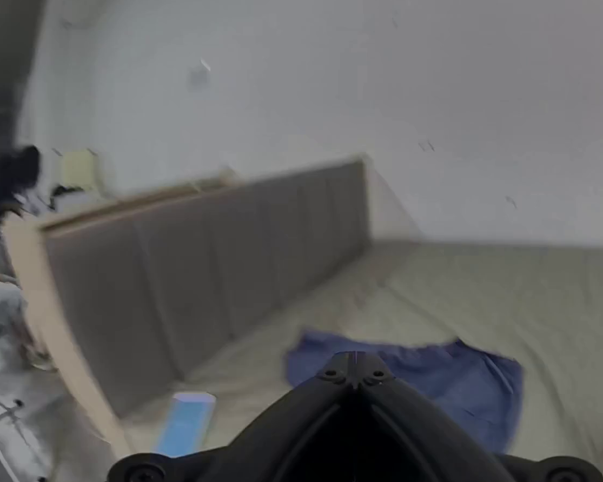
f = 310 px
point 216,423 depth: 456 mm
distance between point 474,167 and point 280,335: 901 mm
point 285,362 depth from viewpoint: 596 mm
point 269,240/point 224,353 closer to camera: point 224,353
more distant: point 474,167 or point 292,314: point 474,167
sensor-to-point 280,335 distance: 695 mm
